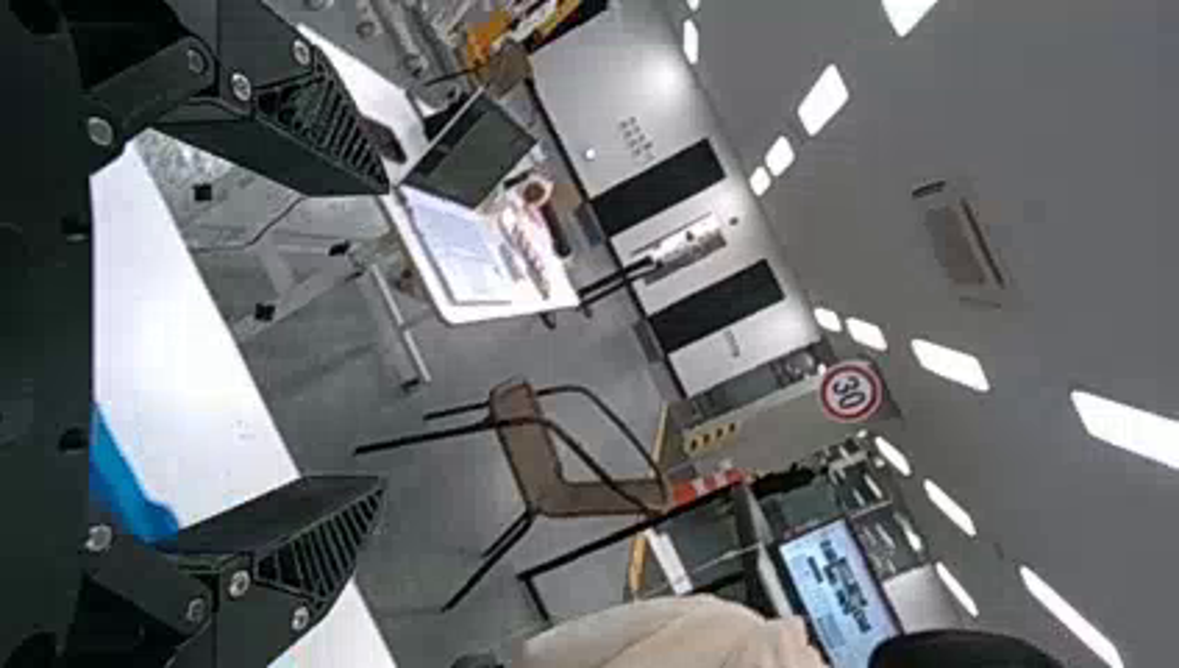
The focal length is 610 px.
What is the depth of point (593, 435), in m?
4.587
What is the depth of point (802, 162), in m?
6.318
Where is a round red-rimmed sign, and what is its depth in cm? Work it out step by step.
Location: (852, 385)
Edge pixels: (821, 392), (882, 392)
Size in pixels = 882 - 821 = 61 px
Real size ≈ 46.0 cm
Distance = focal length · real size / size in pixels = 610 · 46.0 / 61 = 460.0 cm
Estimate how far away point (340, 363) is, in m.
1.935
